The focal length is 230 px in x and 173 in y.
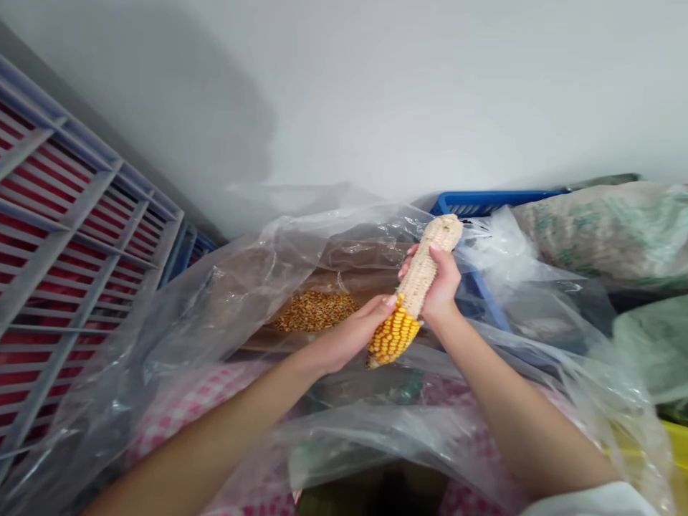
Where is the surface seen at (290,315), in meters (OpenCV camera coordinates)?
(-0.156, 0.230, 0.704)

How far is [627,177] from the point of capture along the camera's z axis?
0.441 metres

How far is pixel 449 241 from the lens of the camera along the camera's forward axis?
233mm

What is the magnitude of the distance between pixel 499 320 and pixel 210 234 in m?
0.728

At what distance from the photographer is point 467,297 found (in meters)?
0.367

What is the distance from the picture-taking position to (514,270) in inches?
14.80

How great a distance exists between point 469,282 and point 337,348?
286 mm

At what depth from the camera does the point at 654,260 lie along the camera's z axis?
0.277 metres

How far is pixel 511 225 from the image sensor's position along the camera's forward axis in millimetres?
433

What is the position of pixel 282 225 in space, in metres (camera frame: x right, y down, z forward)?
(-0.068, -0.049, 0.266)

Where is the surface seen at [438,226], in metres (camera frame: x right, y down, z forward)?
(0.105, -0.047, 0.240)

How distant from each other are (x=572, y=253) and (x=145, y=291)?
2.281 ft

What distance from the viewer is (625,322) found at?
0.263m

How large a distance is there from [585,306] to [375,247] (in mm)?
357

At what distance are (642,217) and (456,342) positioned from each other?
408 millimetres

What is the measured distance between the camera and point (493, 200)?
52.1 cm

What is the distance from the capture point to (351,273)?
25.11 inches

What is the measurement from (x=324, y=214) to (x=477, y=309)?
309 mm
